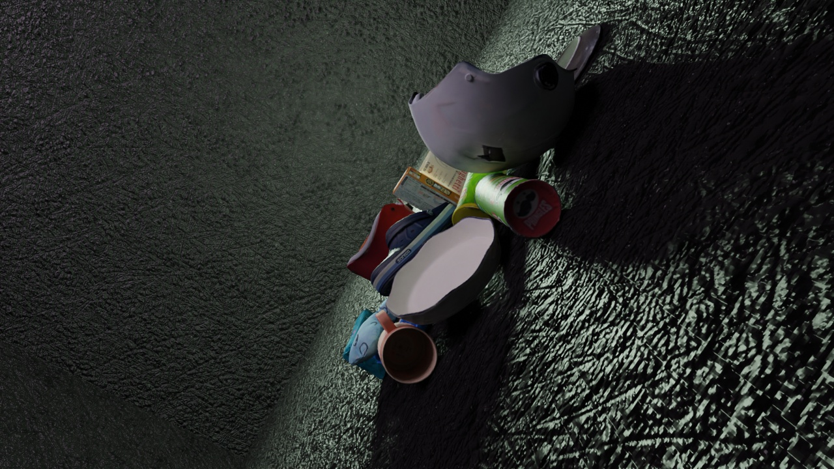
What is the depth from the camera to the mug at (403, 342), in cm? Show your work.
Edges: (378, 312), (425, 379)
Real size across the line of sight: about 12.7 cm
Apparent size = sqrt((425 - 378)^2 + (379 - 312)^2) = 82 px
Focal length: about 600 px
Distance from the camera = focal length * real size / apparent size = 600 * 12.7 / 82 = 92.9 cm
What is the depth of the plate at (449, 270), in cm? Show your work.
Edges: (490, 219), (395, 315)
Real size across the line of sight: about 20.4 cm
Apparent size = sqrt((490 - 395)^2 + (315 - 219)^2) = 135 px
Distance from the camera = focal length * real size / apparent size = 600 * 20.4 / 135 = 90.7 cm
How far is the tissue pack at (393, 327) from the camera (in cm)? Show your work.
Edges: (380, 360), (421, 327)
Real size across the line of sight: about 9.3 cm
Apparent size = sqrt((421 - 380)^2 + (360 - 327)^2) = 53 px
Distance from the camera = focal length * real size / apparent size = 600 * 9.3 / 53 = 105.3 cm
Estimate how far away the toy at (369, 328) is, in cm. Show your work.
Edges: (386, 300), (350, 364)
Real size across the line of sight: about 12.9 cm
Apparent size = sqrt((386 - 350)^2 + (364 - 300)^2) = 73 px
Distance from the camera = focal length * real size / apparent size = 600 * 12.9 / 73 = 106.0 cm
